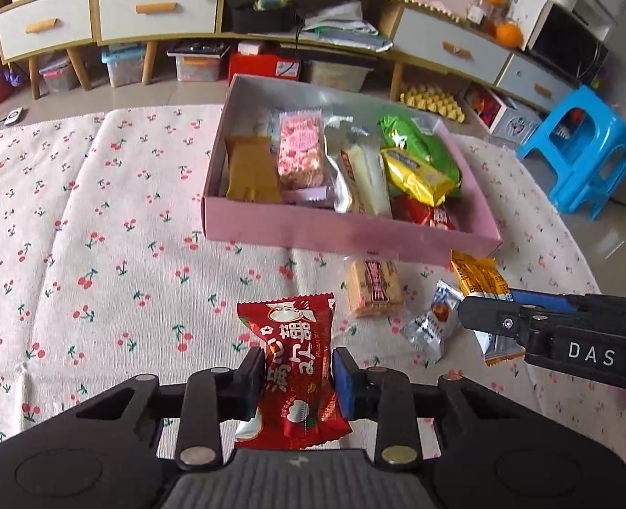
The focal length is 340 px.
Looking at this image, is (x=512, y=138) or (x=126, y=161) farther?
(x=512, y=138)

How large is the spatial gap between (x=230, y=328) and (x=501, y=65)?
53.13 inches

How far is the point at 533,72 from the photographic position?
3.333ft

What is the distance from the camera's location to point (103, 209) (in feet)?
0.811

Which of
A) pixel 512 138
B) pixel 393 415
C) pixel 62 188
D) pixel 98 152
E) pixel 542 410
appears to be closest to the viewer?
pixel 393 415

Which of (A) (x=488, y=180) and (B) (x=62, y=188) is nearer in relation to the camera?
(B) (x=62, y=188)

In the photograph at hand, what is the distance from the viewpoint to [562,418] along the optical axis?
0.740ft

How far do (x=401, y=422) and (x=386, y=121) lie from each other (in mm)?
355

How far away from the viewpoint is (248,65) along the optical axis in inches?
37.39

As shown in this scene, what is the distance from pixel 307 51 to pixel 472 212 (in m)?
0.883

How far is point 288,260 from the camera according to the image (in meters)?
0.259

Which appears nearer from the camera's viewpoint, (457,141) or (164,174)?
(164,174)

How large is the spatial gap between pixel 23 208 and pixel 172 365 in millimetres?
215

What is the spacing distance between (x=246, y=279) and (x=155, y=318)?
6.9 centimetres

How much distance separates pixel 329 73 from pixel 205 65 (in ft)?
1.345

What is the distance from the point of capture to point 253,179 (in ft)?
0.776

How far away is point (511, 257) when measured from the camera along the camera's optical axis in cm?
33.0

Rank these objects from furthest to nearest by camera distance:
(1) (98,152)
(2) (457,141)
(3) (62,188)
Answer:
(2) (457,141), (1) (98,152), (3) (62,188)

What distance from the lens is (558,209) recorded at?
1082 millimetres

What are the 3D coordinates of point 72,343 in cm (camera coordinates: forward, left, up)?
(18.1, 15.9, -5.7)

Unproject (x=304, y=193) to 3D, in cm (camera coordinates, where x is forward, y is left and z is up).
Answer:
(25.2, 0.6, 4.5)

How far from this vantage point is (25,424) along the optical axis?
0.454ft

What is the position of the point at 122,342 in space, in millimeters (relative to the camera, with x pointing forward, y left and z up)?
(191, 123, -55)
